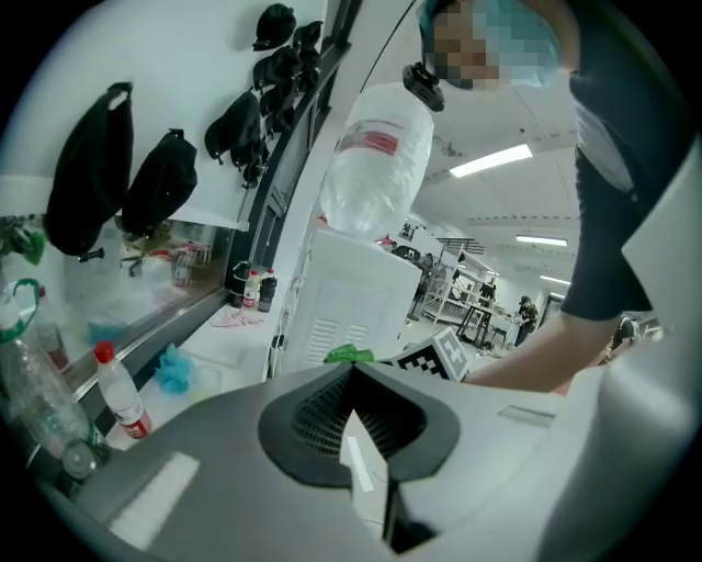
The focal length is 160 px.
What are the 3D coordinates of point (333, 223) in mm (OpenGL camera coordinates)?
(-38, 137, -374)

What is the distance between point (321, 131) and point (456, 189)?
9.019 feet

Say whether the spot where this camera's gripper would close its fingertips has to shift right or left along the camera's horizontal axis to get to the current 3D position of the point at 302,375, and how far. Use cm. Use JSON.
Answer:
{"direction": "left", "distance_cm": 3.6}

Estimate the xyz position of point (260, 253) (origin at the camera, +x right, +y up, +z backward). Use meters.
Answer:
(-0.956, 0.308, -1.628)

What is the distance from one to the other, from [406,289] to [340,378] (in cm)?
33.6

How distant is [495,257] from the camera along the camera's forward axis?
169.31 inches

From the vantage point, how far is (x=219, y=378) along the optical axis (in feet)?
0.966

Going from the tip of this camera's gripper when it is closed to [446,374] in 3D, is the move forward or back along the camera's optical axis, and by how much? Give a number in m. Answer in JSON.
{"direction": "forward", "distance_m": 0.052}

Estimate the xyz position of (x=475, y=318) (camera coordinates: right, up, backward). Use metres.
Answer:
(3.326, -0.985, -3.738)

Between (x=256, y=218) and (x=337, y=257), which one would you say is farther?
(x=256, y=218)

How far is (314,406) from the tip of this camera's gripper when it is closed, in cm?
5.0

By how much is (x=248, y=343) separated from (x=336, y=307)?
45.6cm

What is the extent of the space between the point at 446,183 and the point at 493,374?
3.710 meters

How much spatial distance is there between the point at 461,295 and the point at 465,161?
3300mm

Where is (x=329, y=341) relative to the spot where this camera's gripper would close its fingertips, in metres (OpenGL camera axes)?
(-0.055, -0.084, -0.254)

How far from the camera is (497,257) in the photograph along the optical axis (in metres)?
4.264

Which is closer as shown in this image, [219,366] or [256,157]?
[219,366]

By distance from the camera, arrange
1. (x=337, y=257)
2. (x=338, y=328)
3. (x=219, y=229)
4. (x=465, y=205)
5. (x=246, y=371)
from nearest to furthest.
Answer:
(x=337, y=257) → (x=338, y=328) → (x=246, y=371) → (x=219, y=229) → (x=465, y=205)

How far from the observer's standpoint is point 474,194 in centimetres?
263.7

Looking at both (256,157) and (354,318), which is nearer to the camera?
(354,318)

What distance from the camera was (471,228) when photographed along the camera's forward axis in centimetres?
387.0

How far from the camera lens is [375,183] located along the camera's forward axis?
0.334 m

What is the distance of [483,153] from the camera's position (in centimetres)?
157.6

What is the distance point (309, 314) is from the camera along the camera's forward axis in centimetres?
33.7

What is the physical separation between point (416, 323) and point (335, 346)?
323.2 centimetres

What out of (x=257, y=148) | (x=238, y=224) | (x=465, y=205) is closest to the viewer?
(x=257, y=148)

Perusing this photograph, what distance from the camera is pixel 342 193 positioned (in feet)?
1.094
